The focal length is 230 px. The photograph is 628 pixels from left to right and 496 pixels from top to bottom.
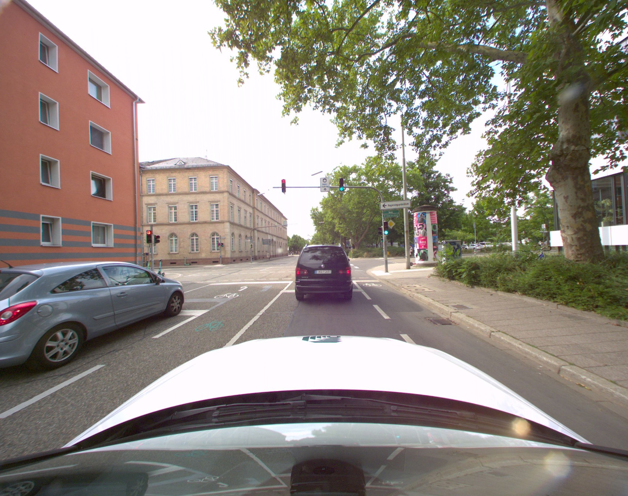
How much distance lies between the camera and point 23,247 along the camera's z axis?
32.3ft

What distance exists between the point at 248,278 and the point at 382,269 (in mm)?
9078

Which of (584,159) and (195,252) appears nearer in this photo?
(584,159)

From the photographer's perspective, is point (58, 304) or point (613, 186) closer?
point (58, 304)

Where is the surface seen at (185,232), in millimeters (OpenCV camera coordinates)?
(-18565, -1890, 32843)

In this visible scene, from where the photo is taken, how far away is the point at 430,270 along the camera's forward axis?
1337 cm

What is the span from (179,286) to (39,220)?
10.1 metres

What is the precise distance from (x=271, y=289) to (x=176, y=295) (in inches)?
155

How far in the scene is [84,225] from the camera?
12.4 meters

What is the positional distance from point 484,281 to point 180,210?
118ft

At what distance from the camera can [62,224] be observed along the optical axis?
11299 millimetres

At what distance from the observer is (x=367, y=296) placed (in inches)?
300

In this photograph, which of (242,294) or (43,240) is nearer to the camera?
(242,294)

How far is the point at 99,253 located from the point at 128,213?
3.24 metres

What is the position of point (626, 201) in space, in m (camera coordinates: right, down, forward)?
(22.10, -3.19, 16.88)

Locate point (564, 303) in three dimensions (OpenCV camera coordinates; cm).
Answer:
(509, 116, 486)

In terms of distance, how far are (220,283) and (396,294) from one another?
8596mm

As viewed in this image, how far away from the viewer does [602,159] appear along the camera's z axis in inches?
215

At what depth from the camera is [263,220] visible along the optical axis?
52242 mm

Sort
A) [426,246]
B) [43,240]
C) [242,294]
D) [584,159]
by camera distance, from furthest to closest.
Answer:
[426,246], [43,240], [242,294], [584,159]

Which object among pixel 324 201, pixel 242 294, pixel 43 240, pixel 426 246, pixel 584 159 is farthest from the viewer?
pixel 324 201

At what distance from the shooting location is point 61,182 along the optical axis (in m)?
11.4

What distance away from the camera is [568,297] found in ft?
15.6
